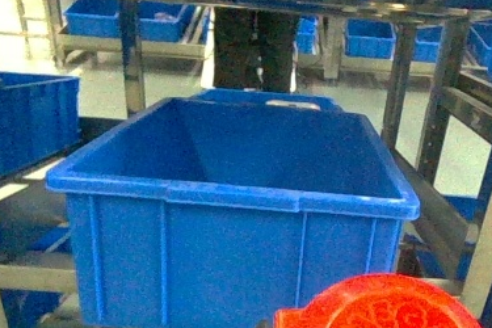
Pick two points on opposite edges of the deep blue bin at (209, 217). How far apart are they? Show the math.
Actual size ≈ 31.6 cm
Edge pixels: (69, 209), (400, 230)
Apparent size = √((400 − 69)² + (230 − 209)²) = 332 px
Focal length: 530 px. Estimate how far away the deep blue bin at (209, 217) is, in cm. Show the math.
Distance from the camera = focal length × actual size ÷ apparent size = 530 × 31.6 ÷ 332 = 50.4 cm
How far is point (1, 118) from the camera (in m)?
0.957
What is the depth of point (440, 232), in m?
0.881
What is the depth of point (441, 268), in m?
0.822
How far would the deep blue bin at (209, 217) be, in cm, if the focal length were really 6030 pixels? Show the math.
Distance from the camera = focal length × actual size ÷ apparent size = 6030 × 31.6 ÷ 332 = 573.9 cm
